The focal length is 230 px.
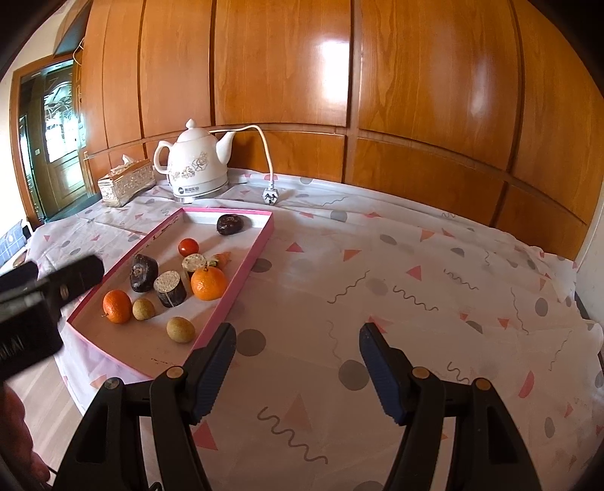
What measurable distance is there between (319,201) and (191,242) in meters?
0.279

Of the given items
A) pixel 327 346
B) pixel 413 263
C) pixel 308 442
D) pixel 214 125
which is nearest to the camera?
pixel 308 442

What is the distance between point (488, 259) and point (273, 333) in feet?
1.280

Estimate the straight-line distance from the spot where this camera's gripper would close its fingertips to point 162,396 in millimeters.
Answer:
85

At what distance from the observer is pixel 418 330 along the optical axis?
22.9 cm

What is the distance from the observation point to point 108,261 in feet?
1.021

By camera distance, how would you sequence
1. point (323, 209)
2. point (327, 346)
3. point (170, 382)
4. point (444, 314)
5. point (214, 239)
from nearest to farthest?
point (170, 382), point (327, 346), point (444, 314), point (214, 239), point (323, 209)

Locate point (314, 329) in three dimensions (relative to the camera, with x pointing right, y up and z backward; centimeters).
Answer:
(1.8, -6.7, -23.0)

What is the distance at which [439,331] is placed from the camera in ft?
0.738

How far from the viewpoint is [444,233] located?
0.403 meters

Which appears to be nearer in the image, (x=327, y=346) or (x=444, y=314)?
(x=327, y=346)

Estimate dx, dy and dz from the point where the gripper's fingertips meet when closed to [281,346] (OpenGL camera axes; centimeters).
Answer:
(-1.6, -4.2, -8.1)

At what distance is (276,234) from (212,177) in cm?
25.0

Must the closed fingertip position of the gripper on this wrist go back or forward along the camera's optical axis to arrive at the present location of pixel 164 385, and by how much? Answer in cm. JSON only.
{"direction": "back", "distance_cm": 6.6}

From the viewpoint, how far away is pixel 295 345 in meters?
0.213

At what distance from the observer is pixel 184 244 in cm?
30.0

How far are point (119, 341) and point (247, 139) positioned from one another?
533mm

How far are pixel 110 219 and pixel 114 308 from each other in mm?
426

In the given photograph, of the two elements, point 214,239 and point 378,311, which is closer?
point 378,311

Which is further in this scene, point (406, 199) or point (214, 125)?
point (214, 125)

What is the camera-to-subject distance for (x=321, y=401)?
167 millimetres

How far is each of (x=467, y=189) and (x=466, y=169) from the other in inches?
1.81

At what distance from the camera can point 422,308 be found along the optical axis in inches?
10.05

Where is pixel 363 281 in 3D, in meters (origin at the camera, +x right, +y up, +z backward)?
(0.086, -0.024, -0.291)

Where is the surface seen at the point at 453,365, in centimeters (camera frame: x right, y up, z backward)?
(16.7, -10.9, -18.7)

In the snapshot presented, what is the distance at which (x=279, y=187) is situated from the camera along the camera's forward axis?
1.754 feet

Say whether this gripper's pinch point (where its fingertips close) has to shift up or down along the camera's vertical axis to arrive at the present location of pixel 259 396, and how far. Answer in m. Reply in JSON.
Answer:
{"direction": "down", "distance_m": 0.073}
